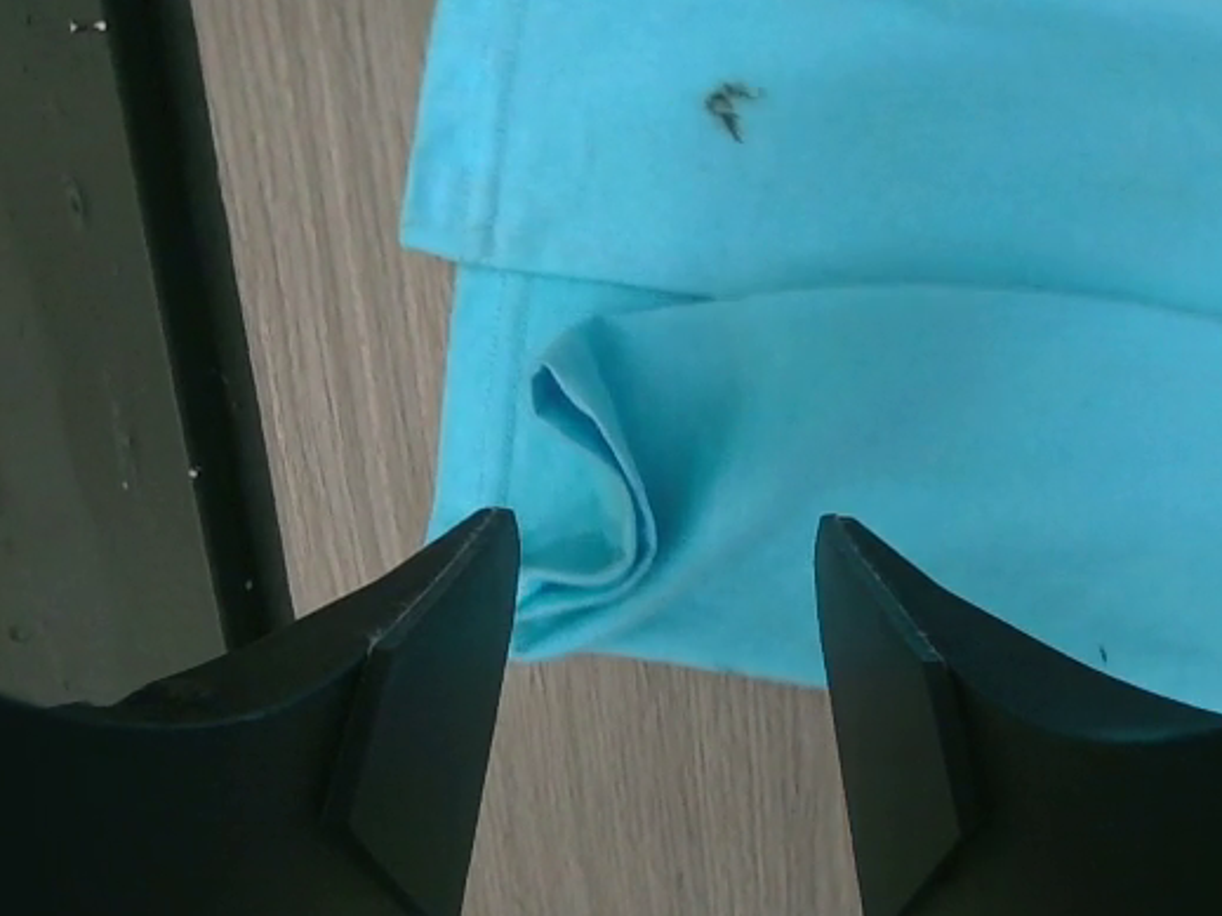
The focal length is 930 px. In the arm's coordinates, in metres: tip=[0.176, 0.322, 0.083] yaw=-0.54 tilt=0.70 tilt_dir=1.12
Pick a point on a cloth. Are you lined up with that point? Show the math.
Cloth: pixel (912, 97)
Going straight down, the gripper lands at: (686, 457)
Offset right in the image ≈ 0.047 m
Offset up in the image ≈ 0.079 m
Image right, in the arm's axes = (cos(yaw), sin(yaw)) = (cos(-0.54), sin(-0.54)) = (0.858, -0.514)
Image up, in the arm's axes = (-sin(yaw), cos(yaw)) = (0.514, 0.858)
Move = offset right × image right + offset up × image up = 0.047 × (0.858, -0.514) + 0.079 × (0.514, 0.858) = (0.081, 0.044) m
New position = tip + move = (0.176, 0.322) + (0.081, 0.044) = (0.257, 0.366) m
Length of the move = √(0.081² + 0.044²) = 0.092 m
Lined up (within 0.02 m)? 0.092 ≥ 0.02, so no
